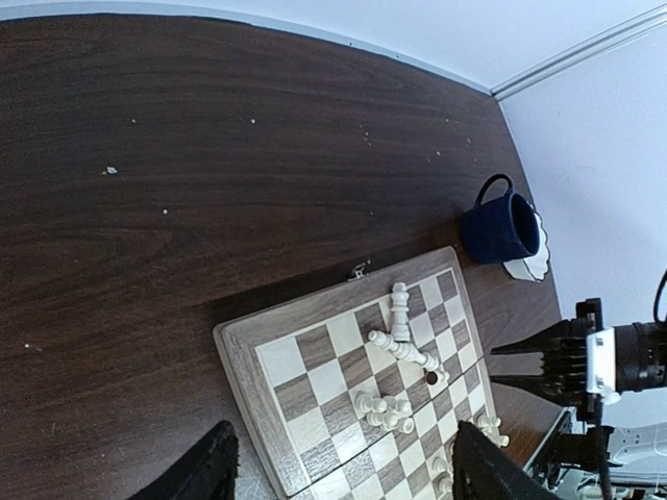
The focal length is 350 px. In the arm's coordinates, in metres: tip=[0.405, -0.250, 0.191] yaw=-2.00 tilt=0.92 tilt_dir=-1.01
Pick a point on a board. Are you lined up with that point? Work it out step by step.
Board: pixel (297, 358)
Spot straight below the gripper: (203, 390)
Error right in the picture ≈ 0.066 m
Error up in the picture ≈ 0.028 m
Picture right, in the arm's axes = (cos(yaw), sin(yaw)) = (cos(-2.00), sin(-2.00)) = (-0.416, -0.909)
Picture up, in the arm's axes = (-sin(yaw), cos(yaw)) = (0.909, -0.416)
Move = error right × picture right + error up × picture up = 0.066 × (-0.416, -0.909) + 0.028 × (0.909, -0.416) = (-0.002, -0.072) m
Target = tip + move = (0.405, -0.250) + (-0.002, -0.072) = (0.403, -0.322) m
Distance to move = √((-0.002)² + (-0.072)²) = 0.072 m
Lined up (within 0.02 m)? 0.072 ≥ 0.02, so no
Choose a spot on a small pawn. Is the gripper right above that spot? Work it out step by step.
Small pawn: pixel (367, 403)
Spot straight below the gripper: (203, 390)
Error right in the picture ≈ 0.134 m
Error up in the picture ≈ -0.009 m
Picture right, in the arm's axes = (cos(yaw), sin(yaw)) = (cos(-2.00), sin(-2.00)) = (-0.416, -0.909)
Picture up, in the arm's axes = (-sin(yaw), cos(yaw)) = (0.909, -0.416)
Move = error right × picture right + error up × picture up = 0.134 × (-0.416, -0.909) + (-0.009) × (0.909, -0.416) = (-0.064, -0.118) m
Target = tip + move = (0.405, -0.250) + (-0.064, -0.118) = (0.341, -0.368) m
Distance to move = √((-0.064)² + (-0.118)²) = 0.134 m
Lined up (within 0.02 m)? 0.134 ≥ 0.02, so no
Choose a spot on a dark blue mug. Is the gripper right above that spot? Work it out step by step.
Dark blue mug: pixel (498, 228)
Spot straight below the gripper: (203, 390)
Error right in the picture ≈ 0.317 m
Error up in the picture ≈ 0.185 m
Picture right, in the arm's axes = (cos(yaw), sin(yaw)) = (cos(-2.00), sin(-2.00)) = (-0.416, -0.909)
Picture up, in the arm's axes = (-sin(yaw), cos(yaw)) = (0.909, -0.416)
Move = error right × picture right + error up × picture up = 0.317 × (-0.416, -0.909) + 0.185 × (0.909, -0.416) = (0.036, -0.365) m
Target = tip + move = (0.405, -0.250) + (0.036, -0.365) = (0.441, -0.615) m
Distance to move = √(0.036² + (-0.365)²) = 0.367 m
Lined up (within 0.02 m)? 0.367 ≥ 0.02, so no
